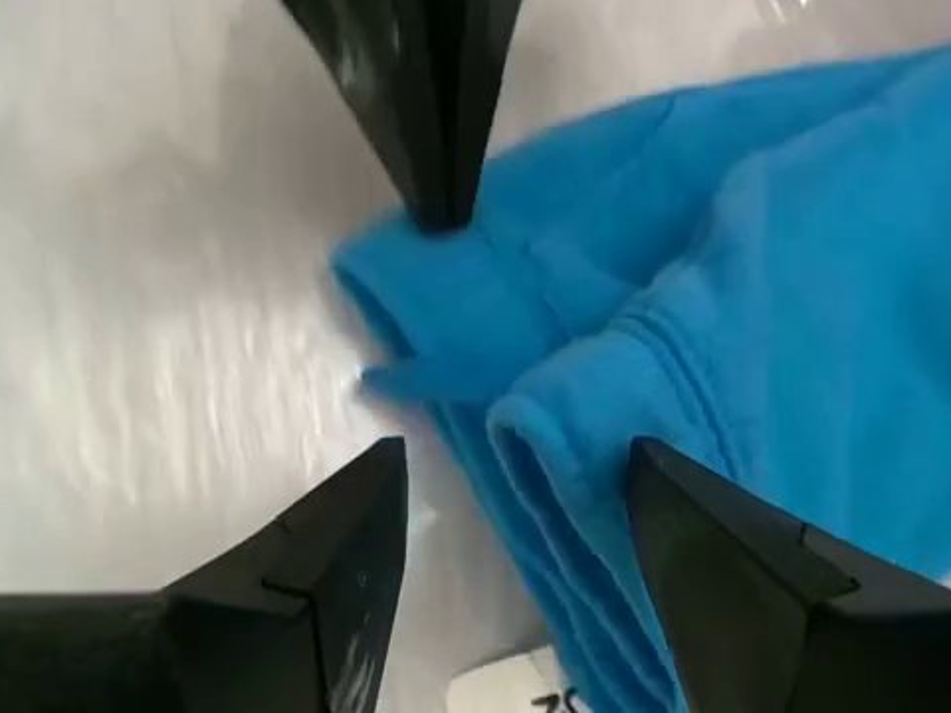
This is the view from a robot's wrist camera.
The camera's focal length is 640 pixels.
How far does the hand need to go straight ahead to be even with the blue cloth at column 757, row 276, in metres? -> 0.04 m from the fingertips.
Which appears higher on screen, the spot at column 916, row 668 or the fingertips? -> The fingertips are higher in the image.
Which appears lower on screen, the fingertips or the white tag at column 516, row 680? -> In the picture, the white tag at column 516, row 680 appears lower than the fingertips.
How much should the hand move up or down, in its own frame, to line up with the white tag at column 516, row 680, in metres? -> The gripper should go 0.07 m down.
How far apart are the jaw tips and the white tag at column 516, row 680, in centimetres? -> Estimated at 7 cm.
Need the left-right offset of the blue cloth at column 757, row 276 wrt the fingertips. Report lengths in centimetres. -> 5 cm right, roughly.
